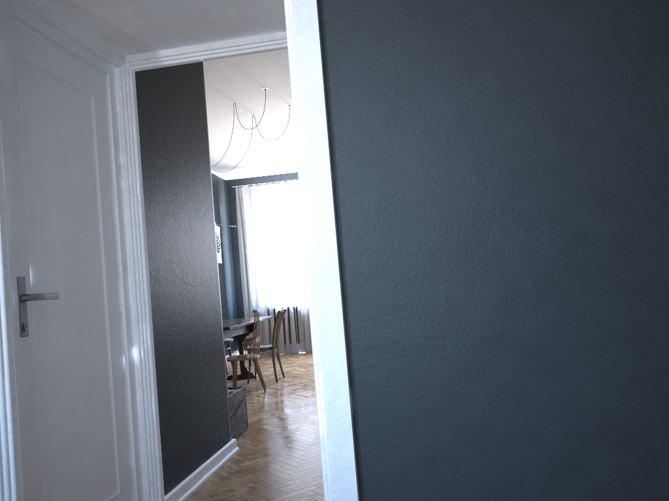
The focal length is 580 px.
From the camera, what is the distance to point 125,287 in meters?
2.69

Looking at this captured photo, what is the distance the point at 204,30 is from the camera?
2580mm

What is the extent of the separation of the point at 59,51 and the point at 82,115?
0.27m

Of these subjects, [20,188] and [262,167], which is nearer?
[20,188]

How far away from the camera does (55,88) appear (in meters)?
2.34

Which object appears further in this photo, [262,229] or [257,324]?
[262,229]

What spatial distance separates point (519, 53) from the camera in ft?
5.22

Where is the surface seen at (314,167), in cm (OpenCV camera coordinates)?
(-6, -26, 164)

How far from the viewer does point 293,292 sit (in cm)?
937

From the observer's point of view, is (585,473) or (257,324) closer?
(585,473)

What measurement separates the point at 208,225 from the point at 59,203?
1515 mm

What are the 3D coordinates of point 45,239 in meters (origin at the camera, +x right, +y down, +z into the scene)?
(-1.09, -0.08, 2.19)

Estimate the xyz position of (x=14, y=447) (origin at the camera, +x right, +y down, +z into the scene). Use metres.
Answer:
(-1.00, 0.58, 1.80)

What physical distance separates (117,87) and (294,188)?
21.6 feet

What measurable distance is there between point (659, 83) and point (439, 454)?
1.16 m

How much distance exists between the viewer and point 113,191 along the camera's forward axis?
2.69 metres

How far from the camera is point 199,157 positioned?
375 cm

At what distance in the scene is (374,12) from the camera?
1658 mm

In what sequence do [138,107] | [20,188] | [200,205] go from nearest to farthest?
[20,188], [138,107], [200,205]

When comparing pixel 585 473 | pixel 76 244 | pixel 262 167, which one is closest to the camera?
pixel 585 473

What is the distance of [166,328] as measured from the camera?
307 centimetres

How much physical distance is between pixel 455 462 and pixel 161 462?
5.50 ft

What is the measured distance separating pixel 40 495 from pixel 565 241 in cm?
193
